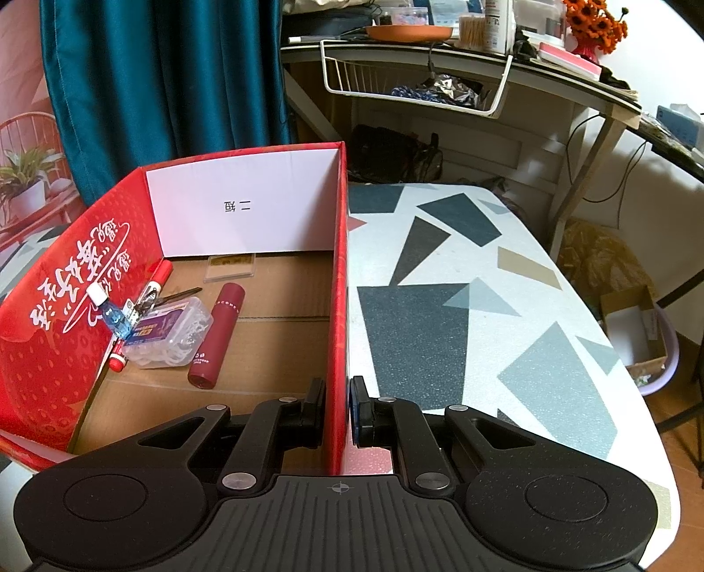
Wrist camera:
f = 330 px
Prompt: What's the camera depth reading for pixel (293, 337)?
A: 2943 mm
B: 279 mm
C: 1343 mm
D: 613 mm
Response: B

Prompt: In terms of distance to the camera, which is greater: pixel (238, 163) or pixel (102, 179)?
A: pixel (102, 179)
B: pixel (238, 163)
Response: A

Prompt: From where this photo was taken, how far away is pixel (407, 460)?
A: 38 mm
B: 63 mm
Response: B

Prompt: What distance separates pixel (553, 432) from the camera?
A: 209 mm
B: 101 mm
Response: A

Prompt: From the camera, how far is pixel (496, 372)?
A: 255 mm
B: 529 mm
Response: A

Prompt: Please tell me the depth of pixel (81, 262) as seen from the camera.
A: 213 mm
B: 145 mm
Response: A

